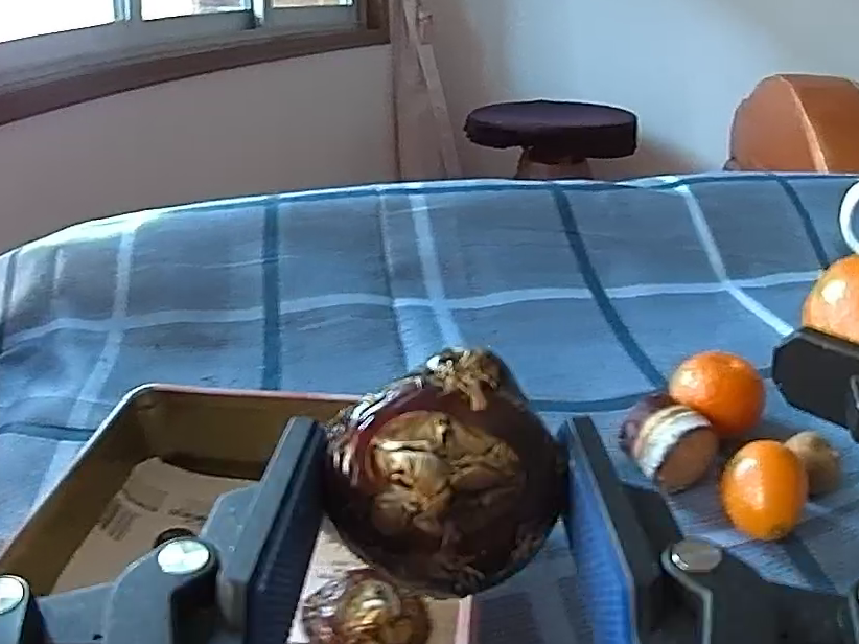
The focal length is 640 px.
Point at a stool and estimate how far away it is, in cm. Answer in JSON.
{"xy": [551, 133], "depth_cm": 201.6}
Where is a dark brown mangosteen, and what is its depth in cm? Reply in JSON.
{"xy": [444, 488], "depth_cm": 9.5}
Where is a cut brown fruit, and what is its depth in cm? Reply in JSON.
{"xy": [674, 441], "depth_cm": 23.6}
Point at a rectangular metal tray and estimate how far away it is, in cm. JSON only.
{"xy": [167, 410], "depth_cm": 25.1}
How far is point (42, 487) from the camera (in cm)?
24.3
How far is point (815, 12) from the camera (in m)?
1.984
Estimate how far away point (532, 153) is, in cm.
209.8
